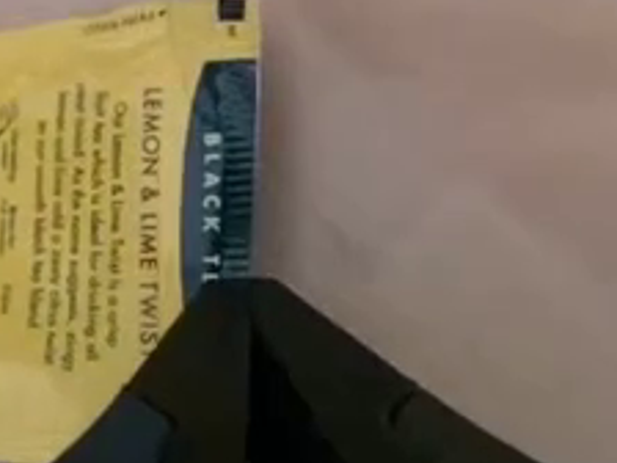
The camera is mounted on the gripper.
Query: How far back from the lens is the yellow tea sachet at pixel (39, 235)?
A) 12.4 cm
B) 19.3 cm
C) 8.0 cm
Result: A
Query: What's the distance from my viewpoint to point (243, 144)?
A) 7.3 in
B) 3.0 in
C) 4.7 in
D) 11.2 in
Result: C
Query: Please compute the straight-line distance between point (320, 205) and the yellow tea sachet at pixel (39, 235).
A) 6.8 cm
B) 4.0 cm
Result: B
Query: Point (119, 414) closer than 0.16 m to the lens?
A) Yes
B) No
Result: A
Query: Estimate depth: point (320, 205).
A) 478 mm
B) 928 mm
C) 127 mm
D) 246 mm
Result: C
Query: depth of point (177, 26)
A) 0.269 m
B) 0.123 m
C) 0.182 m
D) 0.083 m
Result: B
